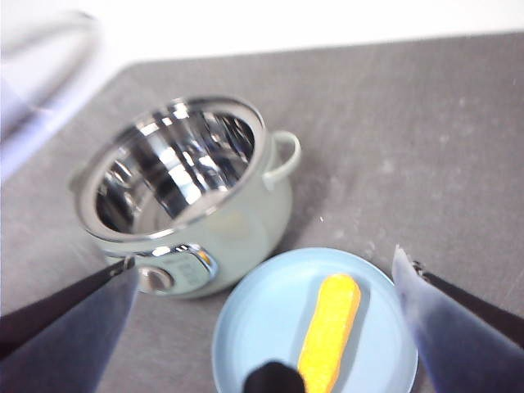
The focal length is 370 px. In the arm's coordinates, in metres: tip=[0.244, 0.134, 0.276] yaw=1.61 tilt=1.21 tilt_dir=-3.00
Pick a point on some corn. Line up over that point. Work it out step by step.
Corn: at (327, 332)
Spot straight below the gripper: below the picture
Error right in the picture ≈ 0.002 m
Error up in the picture ≈ 0.085 m
Picture right, in the arm's axes = (cos(yaw), sin(yaw)) = (cos(1.61), sin(1.61)) = (-0.039, 0.999)
Picture up, in the arm's axes = (-sin(yaw), cos(yaw)) = (-0.999, -0.039)
Move = error right · picture right + error up · picture up = 0.002 · (-0.039, 0.999) + 0.085 · (-0.999, -0.039) = (-0.085, -0.001) m
New position = tip + move = (0.244, 0.134) + (-0.085, -0.001) = (0.159, 0.133) m
Distance to move = √((-0.085)² + (-0.001)²) = 0.085 m
Already lined up (within 0.02 m)? 0.085 ≥ 0.02, so no
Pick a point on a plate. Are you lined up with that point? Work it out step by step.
Plate: at (262, 328)
Spot straight below the gripper: below the picture
Error right in the picture ≈ -0.070 m
Error up in the picture ≈ 0.114 m
Picture right, in the arm's axes = (cos(yaw), sin(yaw)) = (cos(1.61), sin(1.61)) = (-0.039, 0.999)
Picture up, in the arm's axes = (-sin(yaw), cos(yaw)) = (-0.999, -0.039)
Move = error right · picture right + error up · picture up = -0.070 · (-0.039, 0.999) + 0.114 · (-0.999, -0.039) = (-0.111, -0.074) m
New position = tip + move = (0.244, 0.134) + (-0.111, -0.074) = (0.133, 0.060) m
Distance to move = √((-0.111)² + (-0.074)²) = 0.133 m
Lined up (within 0.02 m)? 0.133 ≥ 0.02, so no
